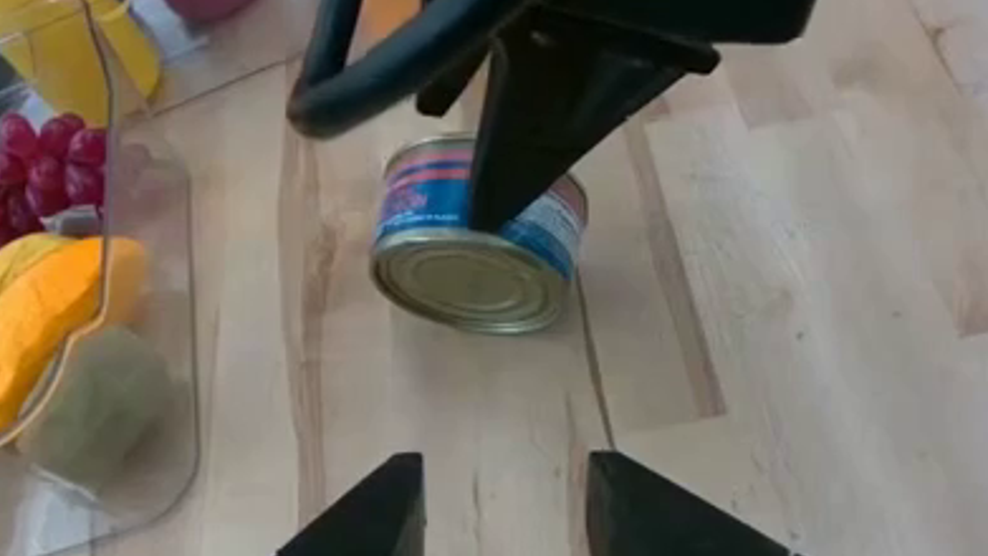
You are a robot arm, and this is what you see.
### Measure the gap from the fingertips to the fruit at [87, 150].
39.4 centimetres

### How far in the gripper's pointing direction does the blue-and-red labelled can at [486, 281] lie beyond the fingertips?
20.3 centimetres

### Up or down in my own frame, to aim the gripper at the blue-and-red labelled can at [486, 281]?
Down

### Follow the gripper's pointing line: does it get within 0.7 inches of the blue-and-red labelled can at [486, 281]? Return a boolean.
False

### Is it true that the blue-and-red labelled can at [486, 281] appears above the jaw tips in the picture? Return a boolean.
True

